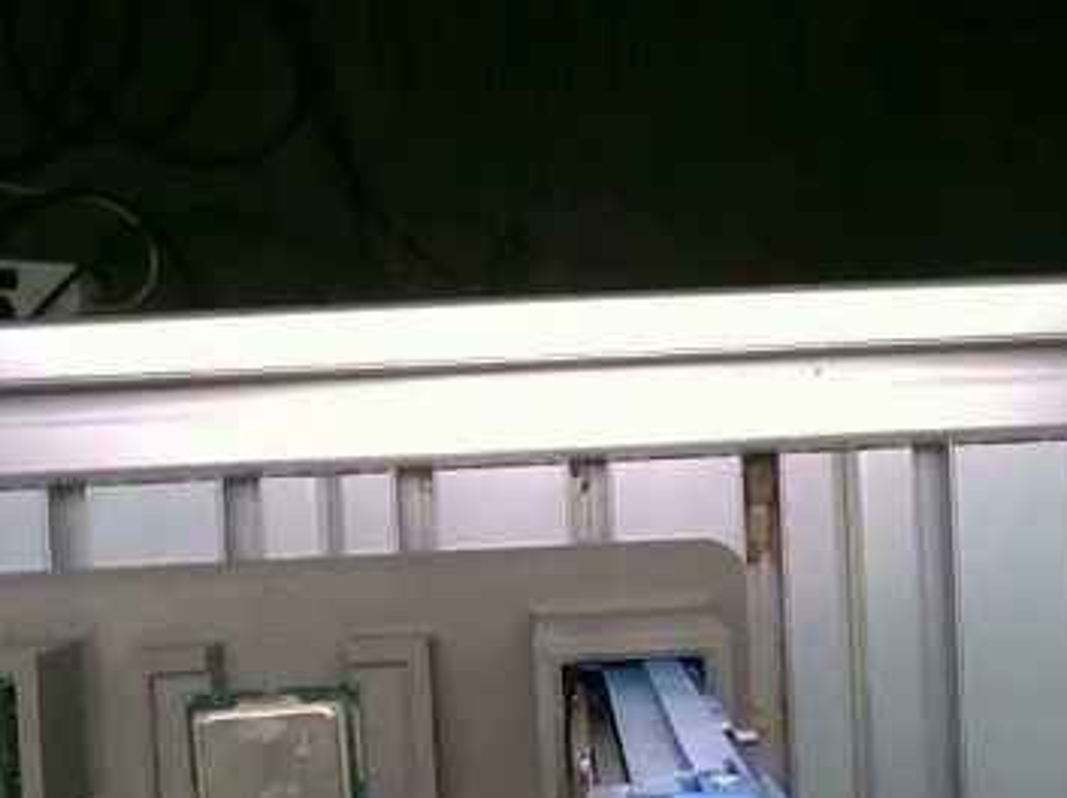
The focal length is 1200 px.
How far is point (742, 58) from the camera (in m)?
1.101
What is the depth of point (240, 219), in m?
1.088
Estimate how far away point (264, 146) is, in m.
1.088
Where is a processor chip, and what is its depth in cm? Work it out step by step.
Position in the image: (279, 784)
Edges: (197, 782), (357, 770)
Apparent size = sqrt((357 - 197)^2 + (782 - 770)^2) = 160 px
Actual size: about 3.4 cm
Depth = focal length * actual size / apparent size = 1200 * 3.4 / 160 = 25.5 cm
